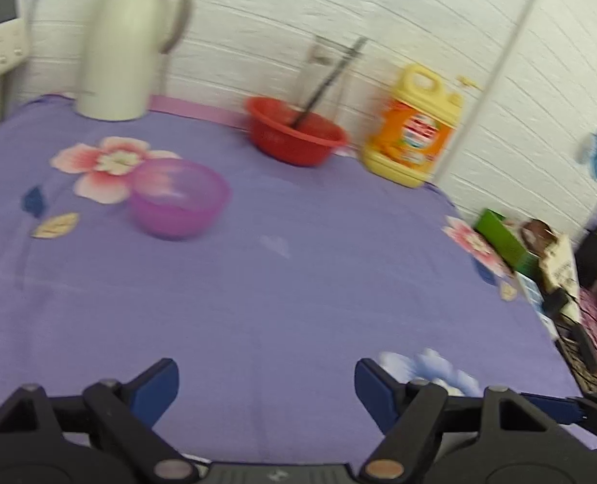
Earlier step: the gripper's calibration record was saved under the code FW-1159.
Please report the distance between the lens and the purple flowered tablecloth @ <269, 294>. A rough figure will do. 0.32 metres.
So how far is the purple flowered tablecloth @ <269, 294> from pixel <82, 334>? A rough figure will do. 0.16 metres.
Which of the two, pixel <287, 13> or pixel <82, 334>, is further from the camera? Pixel <287, 13>.
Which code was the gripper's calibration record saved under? It was saved under the code FW-1159.
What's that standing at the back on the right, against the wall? A yellow plastic jug with an orange label
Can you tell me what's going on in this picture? A gripper with two blue-padded fingers faces a purple flowered cloth holding a translucent pink-purple bowl, a red basin, a yellow jug and a pale pitcher, with a white brick wall behind.
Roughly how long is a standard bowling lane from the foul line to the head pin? It is 60 feet, or about 18.3 metres.
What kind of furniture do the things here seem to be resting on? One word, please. Table
